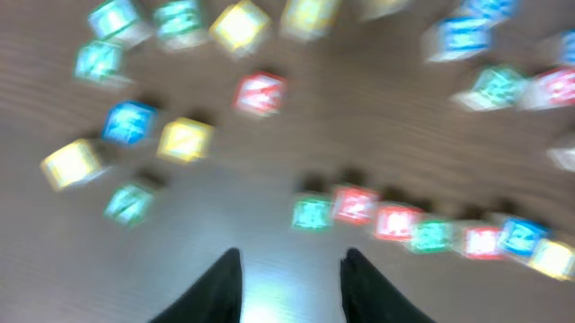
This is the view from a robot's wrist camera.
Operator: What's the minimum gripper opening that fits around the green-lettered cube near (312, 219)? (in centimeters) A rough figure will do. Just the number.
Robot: 3
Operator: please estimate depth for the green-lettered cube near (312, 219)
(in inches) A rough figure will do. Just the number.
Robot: 11
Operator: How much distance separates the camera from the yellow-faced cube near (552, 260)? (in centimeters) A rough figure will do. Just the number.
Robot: 28
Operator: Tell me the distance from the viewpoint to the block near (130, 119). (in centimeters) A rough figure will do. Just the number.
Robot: 26
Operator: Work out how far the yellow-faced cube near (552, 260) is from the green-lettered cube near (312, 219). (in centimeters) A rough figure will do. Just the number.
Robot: 24
